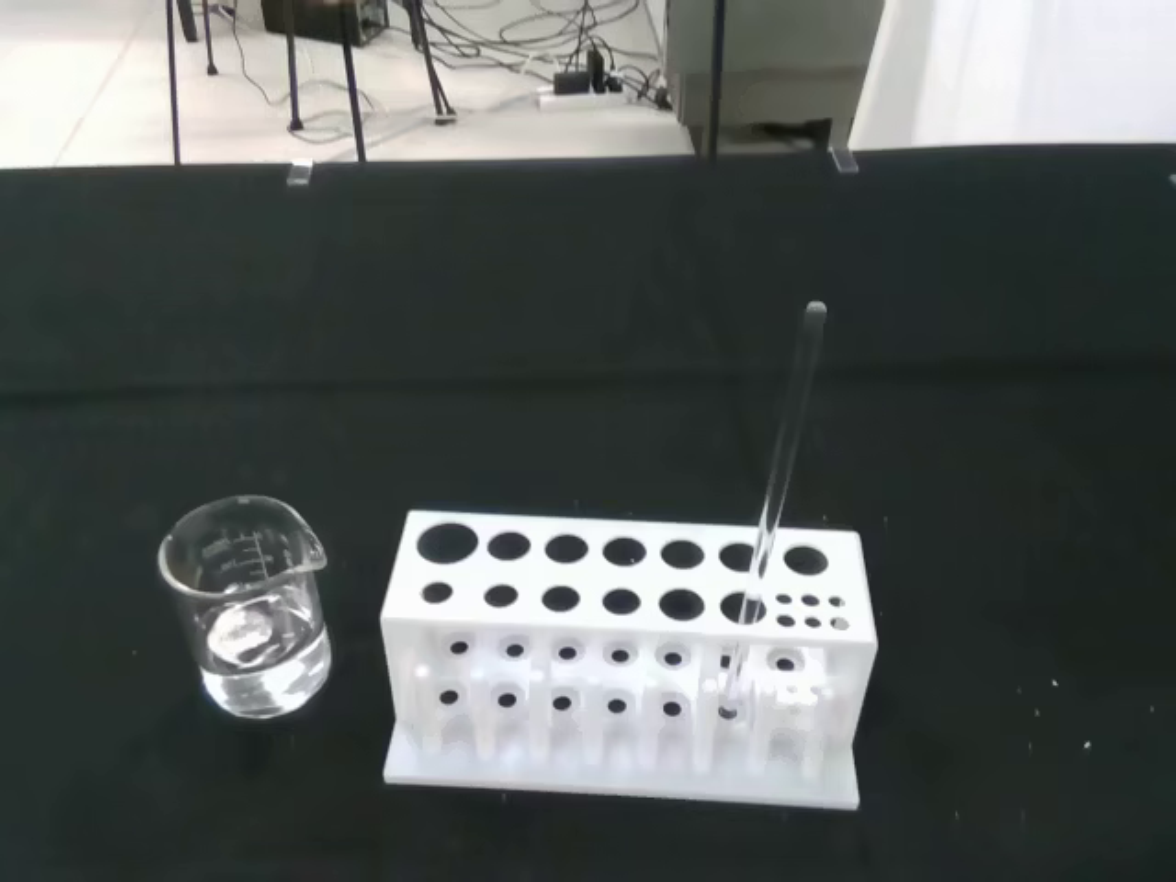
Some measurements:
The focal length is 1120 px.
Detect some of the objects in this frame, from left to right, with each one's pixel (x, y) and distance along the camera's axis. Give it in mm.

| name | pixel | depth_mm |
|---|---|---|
| glass beaker | [239, 572] | 586 |
| white test tube rack | [524, 653] | 530 |
| white power strip | [548, 101] | 2908 |
| glass stirring rod | [809, 342] | 437 |

